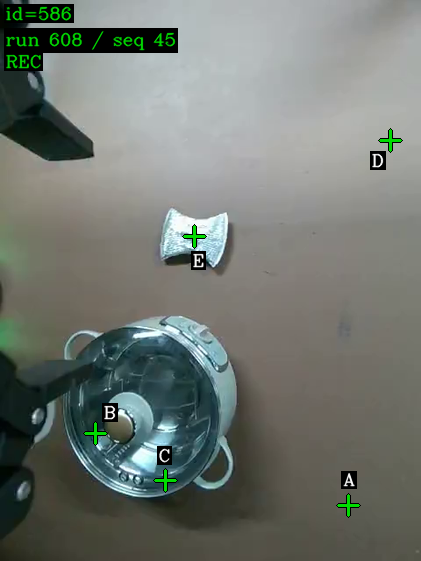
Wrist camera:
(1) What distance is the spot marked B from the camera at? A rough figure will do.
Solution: 50 centimeters.
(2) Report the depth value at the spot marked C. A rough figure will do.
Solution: 46 centimeters.
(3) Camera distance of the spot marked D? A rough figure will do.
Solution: 54 centimeters.
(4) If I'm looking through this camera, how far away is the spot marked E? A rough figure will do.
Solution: 58 centimeters.
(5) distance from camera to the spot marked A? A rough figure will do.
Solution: 53 centimeters.
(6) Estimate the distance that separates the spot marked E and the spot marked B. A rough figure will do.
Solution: 35 centimeters.
